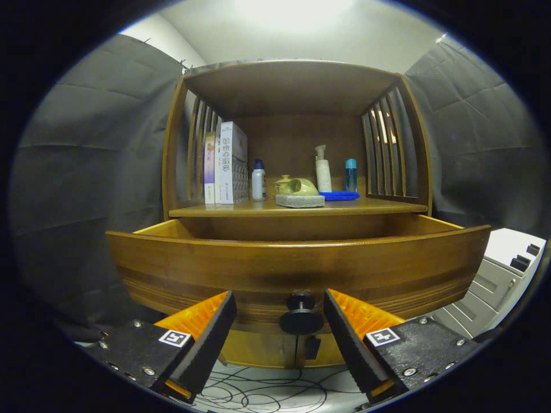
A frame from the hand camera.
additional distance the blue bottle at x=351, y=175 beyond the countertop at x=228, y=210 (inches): 8.8
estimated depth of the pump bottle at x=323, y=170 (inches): 22.2
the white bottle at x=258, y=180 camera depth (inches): 21.2
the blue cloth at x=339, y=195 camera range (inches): 19.3
